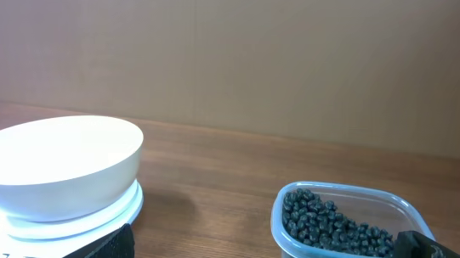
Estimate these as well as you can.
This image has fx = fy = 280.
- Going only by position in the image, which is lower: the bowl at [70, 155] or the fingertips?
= the fingertips
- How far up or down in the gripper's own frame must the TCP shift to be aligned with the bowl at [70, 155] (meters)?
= 0.100 down
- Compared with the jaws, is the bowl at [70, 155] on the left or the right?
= left
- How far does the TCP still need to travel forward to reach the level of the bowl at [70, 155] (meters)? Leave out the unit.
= 0.256
